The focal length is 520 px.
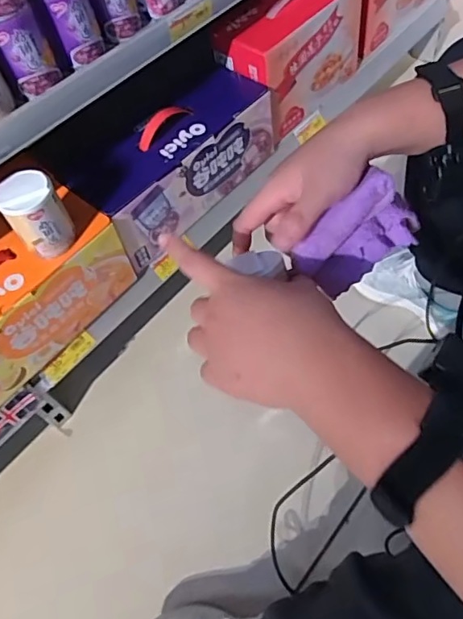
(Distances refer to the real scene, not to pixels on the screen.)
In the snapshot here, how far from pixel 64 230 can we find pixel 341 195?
0.389 metres

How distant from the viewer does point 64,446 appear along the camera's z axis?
35.22 inches

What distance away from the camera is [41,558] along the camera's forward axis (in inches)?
31.48

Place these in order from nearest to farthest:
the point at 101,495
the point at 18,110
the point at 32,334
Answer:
1. the point at 18,110
2. the point at 32,334
3. the point at 101,495

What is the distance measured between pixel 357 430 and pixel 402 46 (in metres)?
1.019

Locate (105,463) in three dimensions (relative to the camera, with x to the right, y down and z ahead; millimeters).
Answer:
(-195, 234, 896)

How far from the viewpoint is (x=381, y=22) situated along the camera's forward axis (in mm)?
957

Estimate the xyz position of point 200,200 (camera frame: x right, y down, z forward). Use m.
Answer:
(-0.048, -0.179, 0.827)

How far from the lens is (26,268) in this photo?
69.0cm

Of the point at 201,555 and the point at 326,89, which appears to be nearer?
the point at 201,555

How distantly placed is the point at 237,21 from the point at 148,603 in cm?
86.1

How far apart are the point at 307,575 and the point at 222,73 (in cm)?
76.1

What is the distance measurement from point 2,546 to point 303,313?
0.667 metres

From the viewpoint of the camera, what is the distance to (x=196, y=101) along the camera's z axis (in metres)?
0.800

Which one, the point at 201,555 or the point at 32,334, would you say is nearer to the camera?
the point at 32,334

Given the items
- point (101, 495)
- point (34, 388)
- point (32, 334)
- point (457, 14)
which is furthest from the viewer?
point (457, 14)

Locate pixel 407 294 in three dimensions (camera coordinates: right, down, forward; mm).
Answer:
(302, -29, 881)

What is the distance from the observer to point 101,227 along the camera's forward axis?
698 millimetres

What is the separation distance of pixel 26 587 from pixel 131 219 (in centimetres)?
49.8

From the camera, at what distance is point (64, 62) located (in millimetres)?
588

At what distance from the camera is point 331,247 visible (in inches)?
16.33

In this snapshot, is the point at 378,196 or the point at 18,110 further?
the point at 18,110

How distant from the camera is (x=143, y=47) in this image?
626 millimetres
